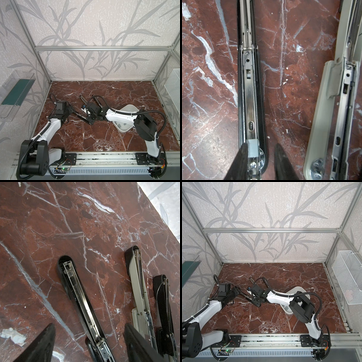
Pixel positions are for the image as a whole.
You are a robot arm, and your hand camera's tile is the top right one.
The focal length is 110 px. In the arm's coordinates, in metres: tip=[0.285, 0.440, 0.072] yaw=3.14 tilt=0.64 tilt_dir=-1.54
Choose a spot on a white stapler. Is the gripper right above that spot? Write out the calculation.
White stapler: pixel (328, 104)
Where the gripper would land: (258, 138)
Error right in the picture ~ 0.089 m
Error up in the picture ~ 0.033 m
Picture right, in the arm's axes = (cos(yaw), sin(yaw)) = (cos(3.14), sin(3.14)) = (-1.000, 0.002)
Picture up, in the arm's axes = (-sin(yaw), cos(yaw)) = (-0.002, -1.000)
Move = error right * picture right + error up * picture up = 0.089 * (-1.000, 0.002) + 0.033 * (-0.002, -1.000) = (-0.089, -0.033) m
New position = tip + move = (0.285, 0.440) + (-0.089, -0.033) = (0.196, 0.407) m
Length of the move = sqrt((-0.089)**2 + (-0.033)**2) = 0.095 m
Lined up (within 0.02 m)? 0.095 >= 0.02, so no
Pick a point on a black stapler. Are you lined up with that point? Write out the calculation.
Black stapler: pixel (250, 95)
Where the gripper would land: (258, 138)
Error right in the picture ~ -0.009 m
Error up in the picture ~ 0.043 m
Picture right, in the arm's axes = (cos(yaw), sin(yaw)) = (cos(3.14), sin(3.14)) = (-1.000, 0.002)
Picture up, in the arm's axes = (-sin(yaw), cos(yaw)) = (-0.002, -1.000)
Move = error right * picture right + error up * picture up = -0.009 * (-1.000, 0.002) + 0.043 * (-0.002, -1.000) = (0.009, -0.043) m
New position = tip + move = (0.285, 0.440) + (0.009, -0.043) = (0.294, 0.397) m
Length of the move = sqrt(0.009**2 + (-0.043)**2) = 0.044 m
Lined up (within 0.02 m)? 0.044 >= 0.02, so no
